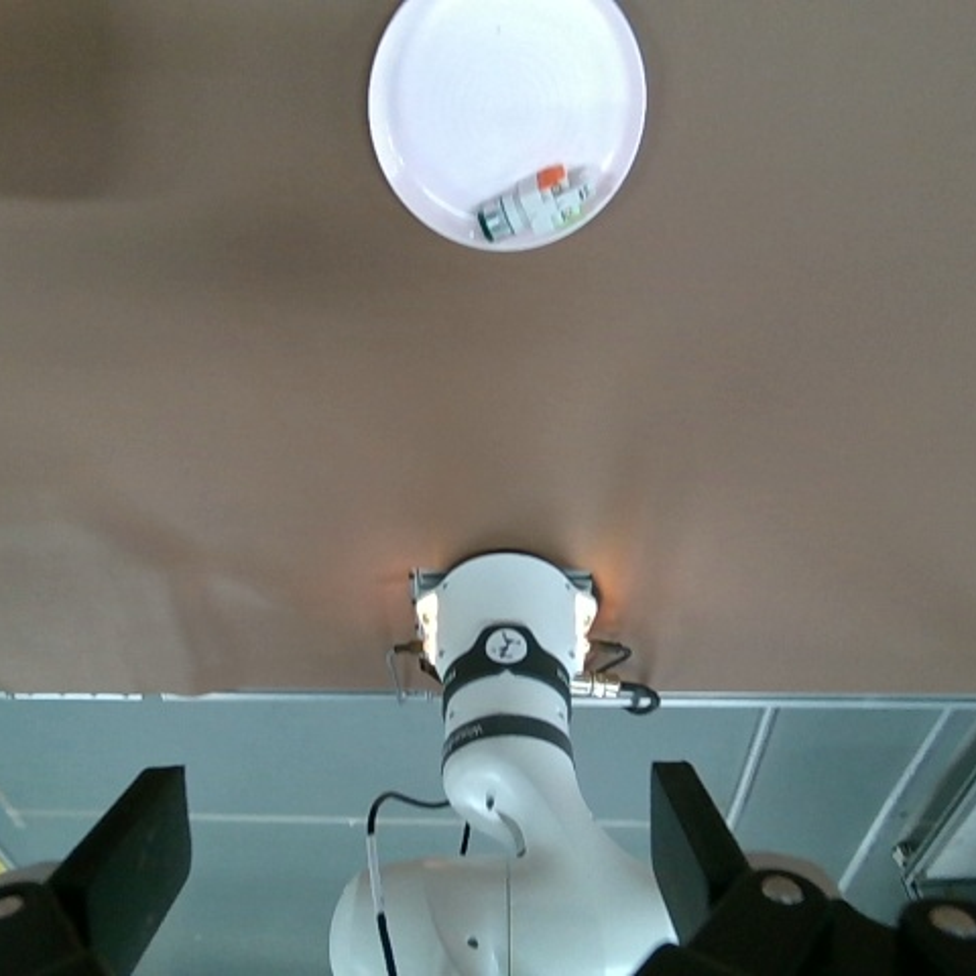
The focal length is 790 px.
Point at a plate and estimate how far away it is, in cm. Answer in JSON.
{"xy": [470, 82], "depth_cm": 52.3}
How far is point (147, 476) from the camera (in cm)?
74.3
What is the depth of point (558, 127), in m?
0.54
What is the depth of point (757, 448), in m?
0.70
